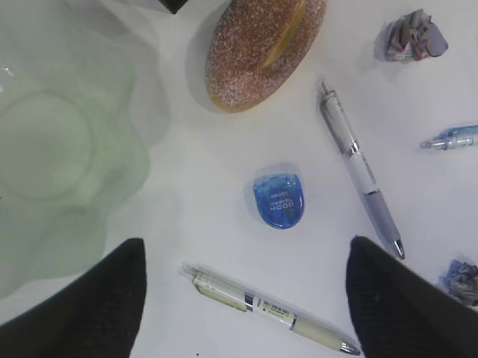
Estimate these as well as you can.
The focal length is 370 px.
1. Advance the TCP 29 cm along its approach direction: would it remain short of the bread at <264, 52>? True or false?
false
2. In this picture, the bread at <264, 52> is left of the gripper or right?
right
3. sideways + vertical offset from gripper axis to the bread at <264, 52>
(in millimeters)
right 13 mm; up 56 mm
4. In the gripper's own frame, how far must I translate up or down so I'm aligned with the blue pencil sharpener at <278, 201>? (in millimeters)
down 49 mm
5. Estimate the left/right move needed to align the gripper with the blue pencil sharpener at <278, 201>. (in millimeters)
right 26 mm
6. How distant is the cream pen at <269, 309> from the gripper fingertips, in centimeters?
18.1 cm
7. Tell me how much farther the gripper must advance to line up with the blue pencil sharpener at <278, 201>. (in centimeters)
14.5 cm
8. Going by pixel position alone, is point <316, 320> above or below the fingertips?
below
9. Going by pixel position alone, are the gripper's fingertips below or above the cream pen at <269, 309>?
above
